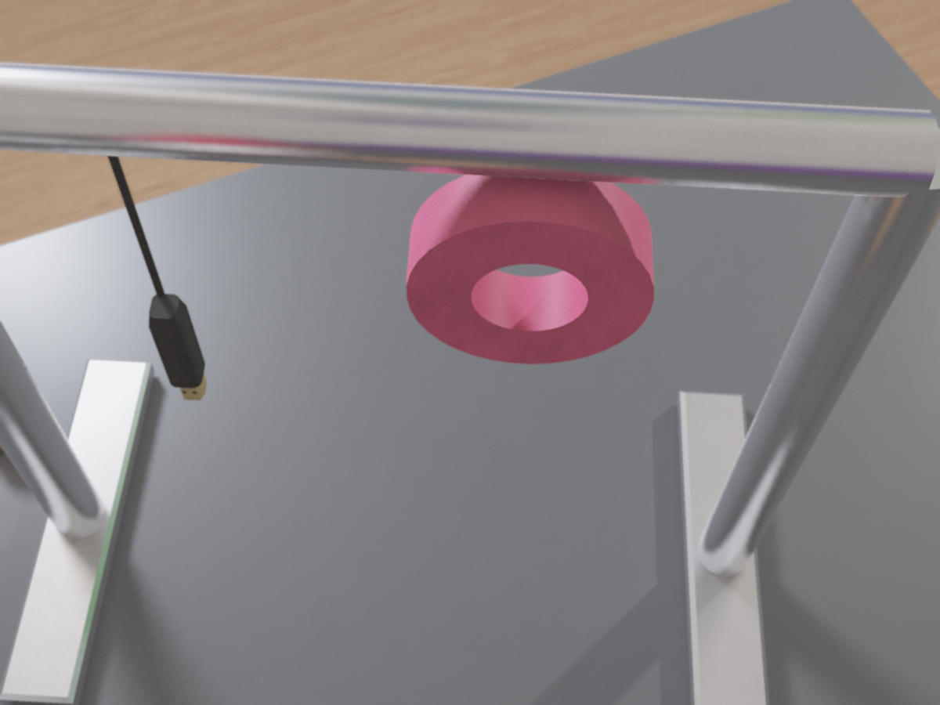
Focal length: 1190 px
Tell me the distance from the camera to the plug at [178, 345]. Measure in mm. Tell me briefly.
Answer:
Around 374 millimeters.
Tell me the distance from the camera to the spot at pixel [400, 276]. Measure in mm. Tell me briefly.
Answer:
Around 601 millimeters.
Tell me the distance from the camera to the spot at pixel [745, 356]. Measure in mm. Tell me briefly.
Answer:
Around 580 millimeters.
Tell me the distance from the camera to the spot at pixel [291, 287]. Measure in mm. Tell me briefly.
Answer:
Around 597 millimeters.
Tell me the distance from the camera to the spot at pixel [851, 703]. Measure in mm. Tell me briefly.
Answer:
Around 490 millimeters.
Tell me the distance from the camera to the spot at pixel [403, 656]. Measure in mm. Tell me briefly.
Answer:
Around 498 millimeters.
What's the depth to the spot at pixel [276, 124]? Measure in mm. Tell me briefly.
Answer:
Estimated at 291 millimeters.
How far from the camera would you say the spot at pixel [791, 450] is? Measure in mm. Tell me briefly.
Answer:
Depth: 410 millimeters.
